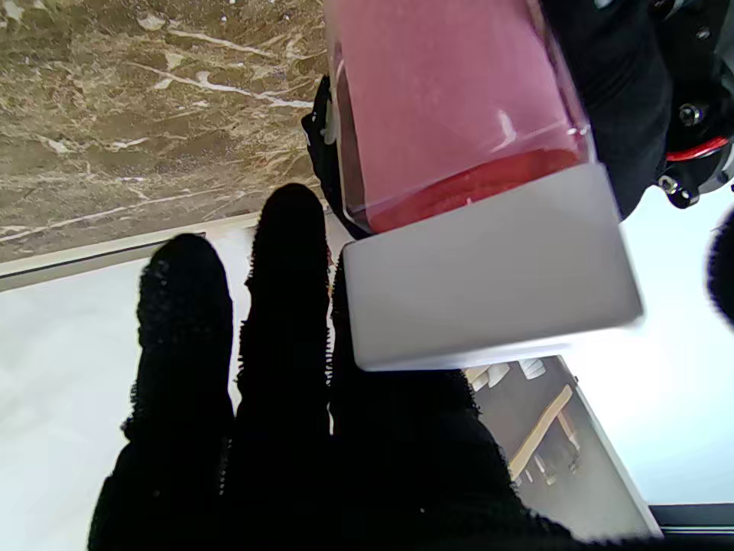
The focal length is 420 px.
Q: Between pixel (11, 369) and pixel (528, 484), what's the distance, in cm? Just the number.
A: 92.1
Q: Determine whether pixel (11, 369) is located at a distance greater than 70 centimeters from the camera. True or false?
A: false
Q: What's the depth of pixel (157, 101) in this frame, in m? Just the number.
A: 0.324
